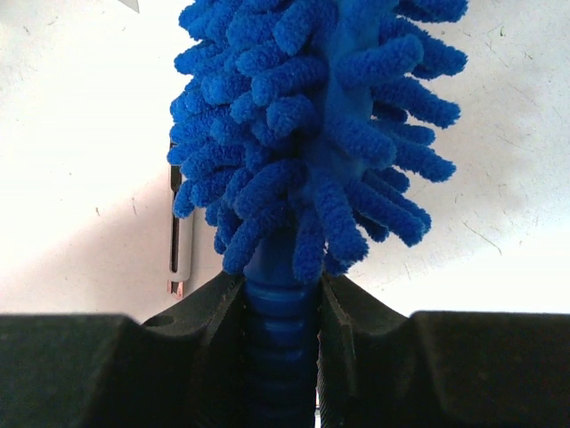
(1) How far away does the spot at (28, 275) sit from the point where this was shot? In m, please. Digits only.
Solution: 0.441
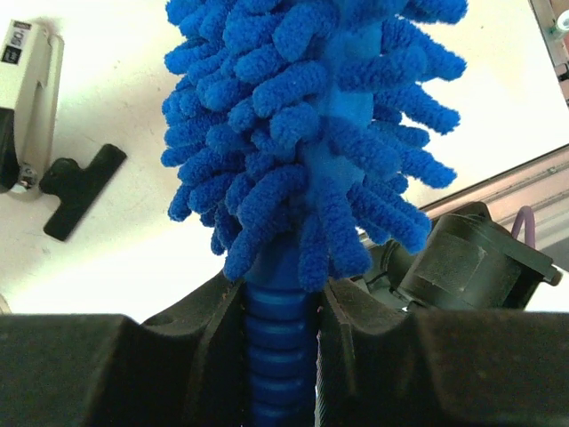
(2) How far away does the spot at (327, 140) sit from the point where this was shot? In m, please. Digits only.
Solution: 0.089
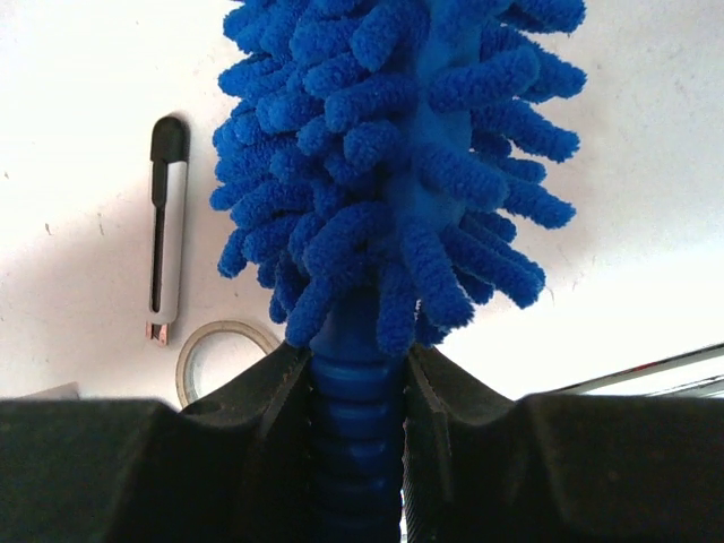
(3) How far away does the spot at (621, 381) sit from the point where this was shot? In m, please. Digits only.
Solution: 0.249
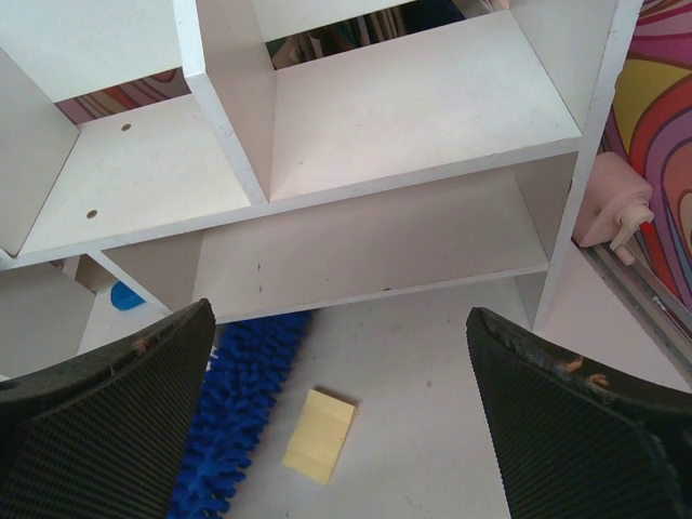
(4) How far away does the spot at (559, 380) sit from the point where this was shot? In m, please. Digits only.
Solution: 0.087
